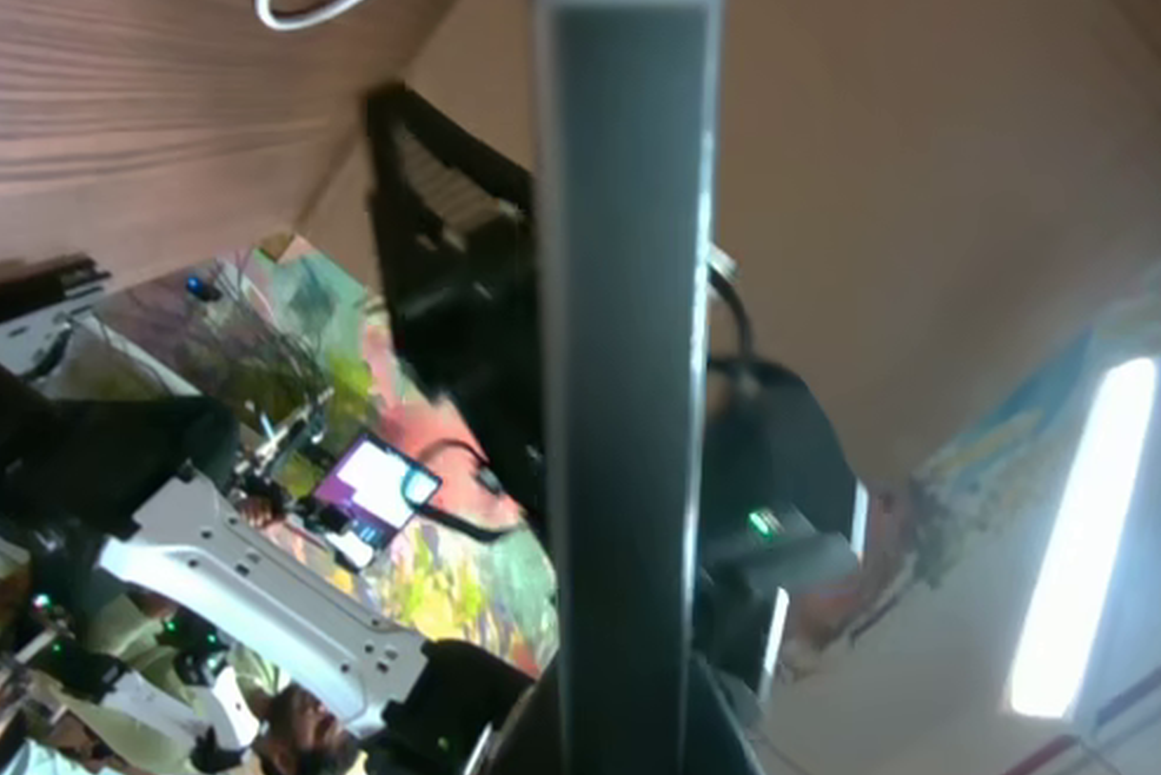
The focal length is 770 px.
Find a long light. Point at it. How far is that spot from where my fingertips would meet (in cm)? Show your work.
Where the fingertips would meet: at (624, 682), depth ≈ 9.5 cm
Long light: at (1058, 637), depth ≈ 203.9 cm
Forward = object depth − fingertip depth = 203.9 − 9.5 = 194.4 cm
Right of the fingertips ≈ 114.8 cm
Down from the fingertips ≈ 57.2 cm
Distance = √(forward² + right² + down²) = √(194.4² + 114.8² + 57.2²) = 232.9 cm
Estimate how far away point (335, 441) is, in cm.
252.0
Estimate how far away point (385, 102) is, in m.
0.255
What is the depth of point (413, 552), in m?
2.840
